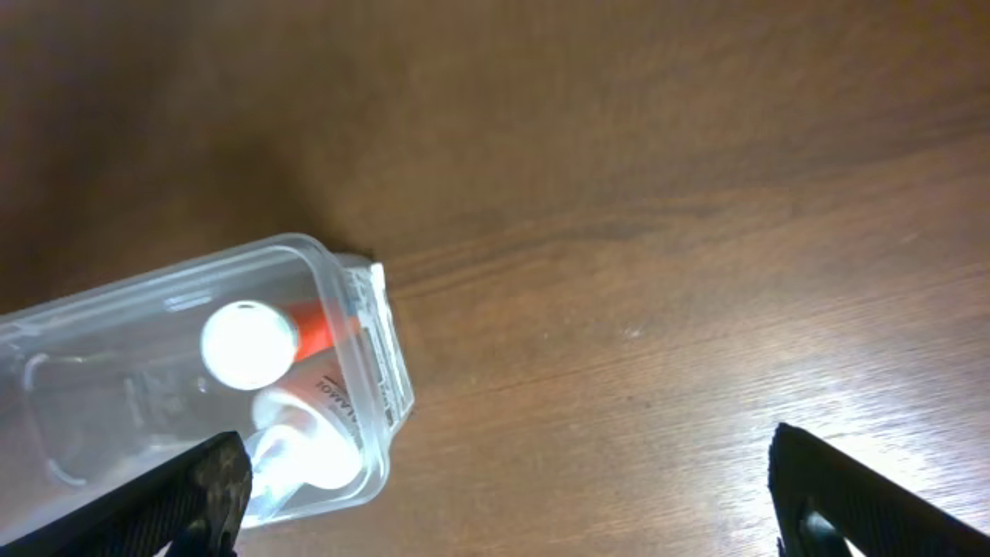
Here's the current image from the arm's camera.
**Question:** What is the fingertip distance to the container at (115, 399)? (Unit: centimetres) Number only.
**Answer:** 39

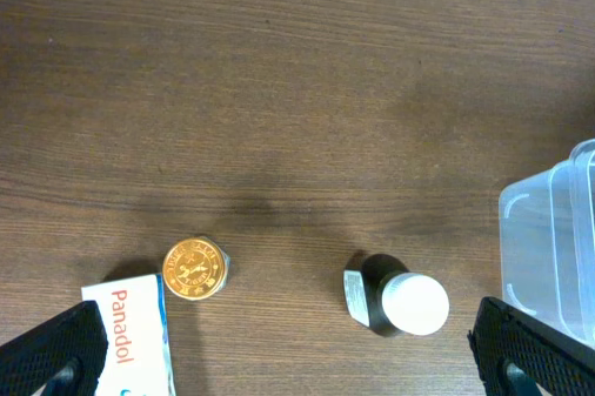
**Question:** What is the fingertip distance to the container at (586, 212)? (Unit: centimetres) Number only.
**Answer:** 22

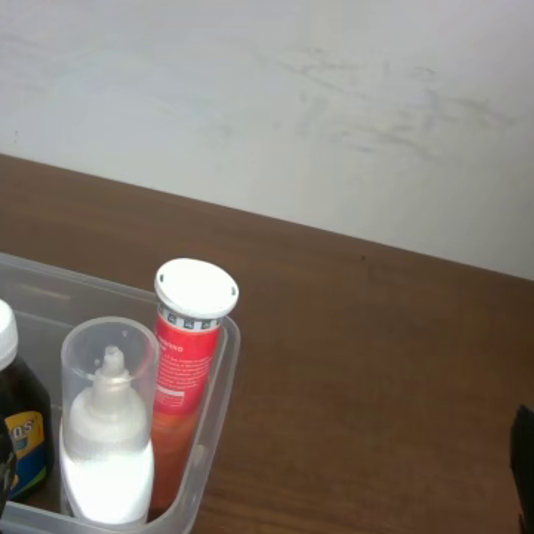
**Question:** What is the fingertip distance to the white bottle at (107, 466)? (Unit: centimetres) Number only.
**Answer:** 9

